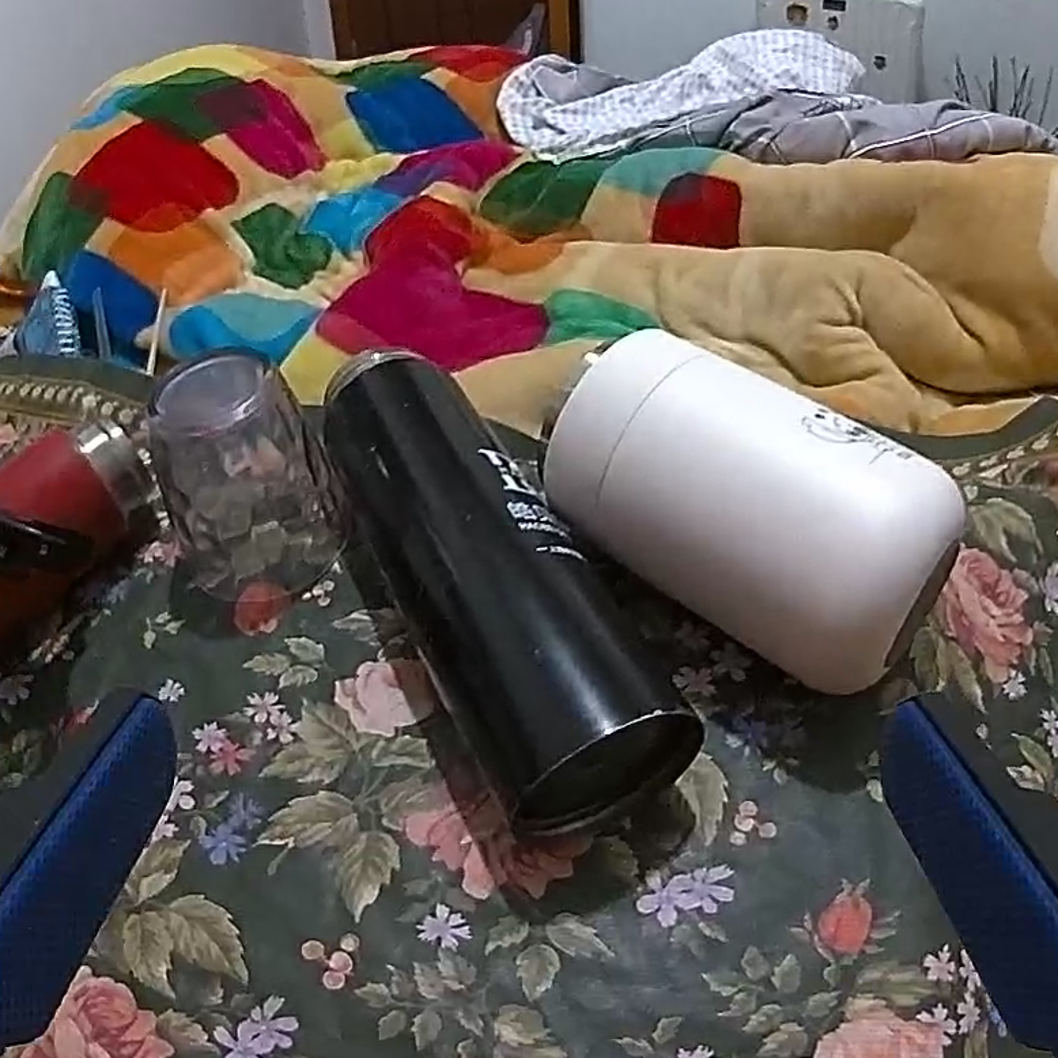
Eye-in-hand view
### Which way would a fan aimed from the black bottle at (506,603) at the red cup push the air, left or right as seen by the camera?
left

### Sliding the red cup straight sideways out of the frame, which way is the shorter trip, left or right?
left

